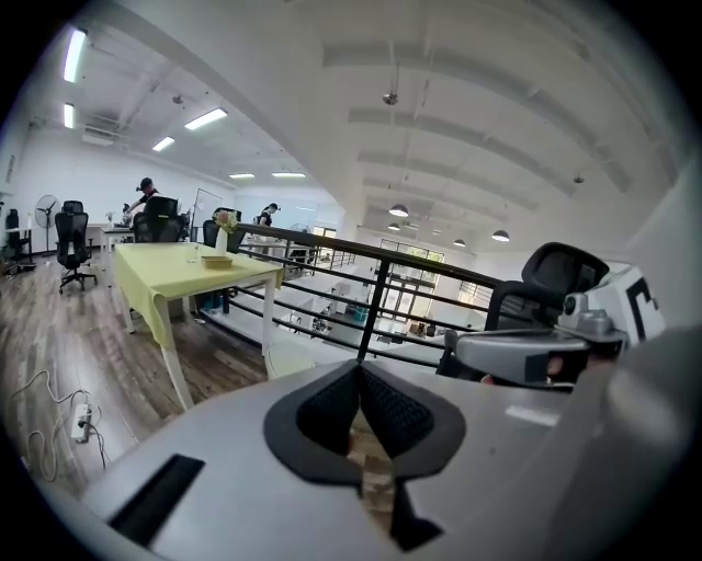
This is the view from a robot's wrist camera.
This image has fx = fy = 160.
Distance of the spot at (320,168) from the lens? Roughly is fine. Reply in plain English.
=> The z-distance from the camera to the spot at (320,168) is 2.63 meters.
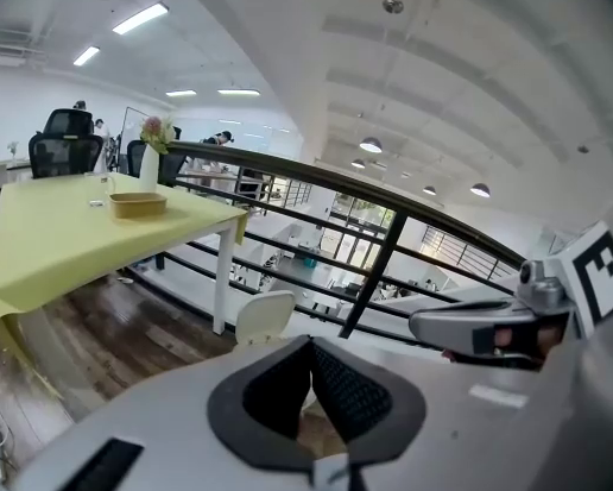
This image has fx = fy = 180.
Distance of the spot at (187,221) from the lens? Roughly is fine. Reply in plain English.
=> The z-distance from the camera to the spot at (187,221) is 0.46 meters.
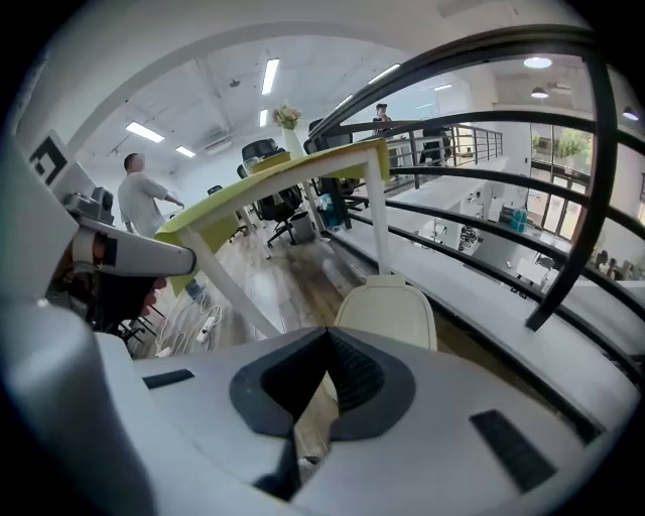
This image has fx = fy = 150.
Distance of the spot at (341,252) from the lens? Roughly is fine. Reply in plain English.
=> The z-distance from the camera to the spot at (341,252) is 1.32 meters.
